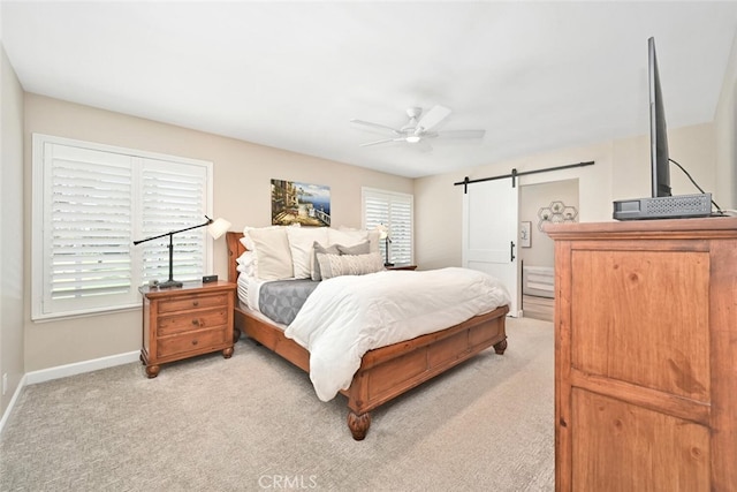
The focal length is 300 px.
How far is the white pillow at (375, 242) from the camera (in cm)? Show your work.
Edges: (374, 230), (376, 252)
Physical span ≈ 32.1 cm
Span in pixels = √((376 − 374)² + (252 − 230)²) = 22 px
Depth = focal length × physical span / span in pixels = 300 × 32.1 / 22 = 437.7 cm
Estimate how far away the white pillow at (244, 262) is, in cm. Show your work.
Edges: (248, 250), (248, 276)
Physical span ≈ 29.6 cm
Span in pixels = 276 − 250 = 26 px
Depth = focal length × physical span / span in pixels = 300 × 29.6 / 26 = 341.5 cm
